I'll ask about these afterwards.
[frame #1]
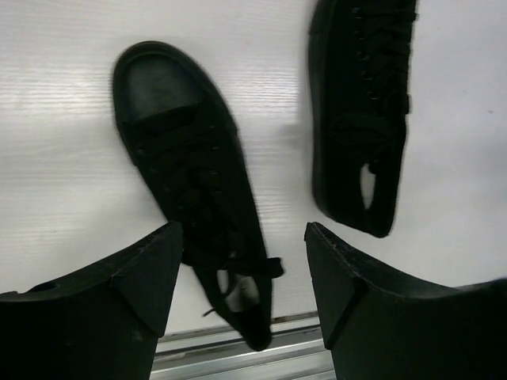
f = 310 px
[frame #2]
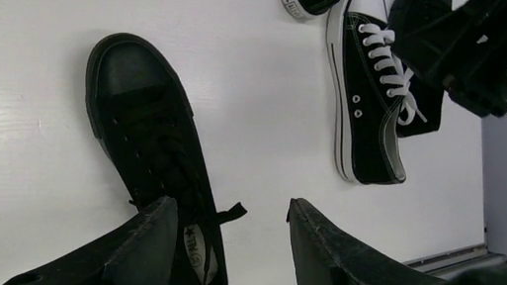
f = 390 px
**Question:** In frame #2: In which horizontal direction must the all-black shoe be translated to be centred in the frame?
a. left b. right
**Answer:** b

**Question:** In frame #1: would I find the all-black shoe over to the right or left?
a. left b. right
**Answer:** a

